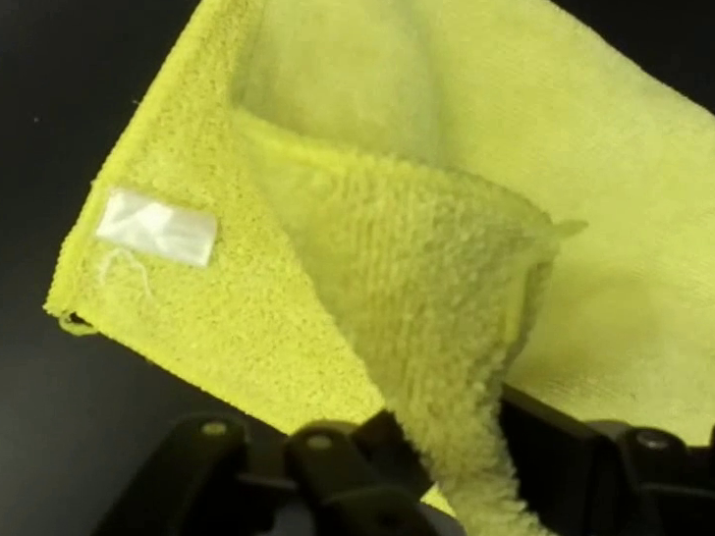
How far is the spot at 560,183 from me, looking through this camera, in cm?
about 21.3 cm
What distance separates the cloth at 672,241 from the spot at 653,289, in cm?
about 1.5 cm
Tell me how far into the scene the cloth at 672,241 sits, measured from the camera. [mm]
about 217 mm
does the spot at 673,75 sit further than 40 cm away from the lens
no
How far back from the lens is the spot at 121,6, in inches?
about 8.8 in
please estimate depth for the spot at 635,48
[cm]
about 23.4 cm
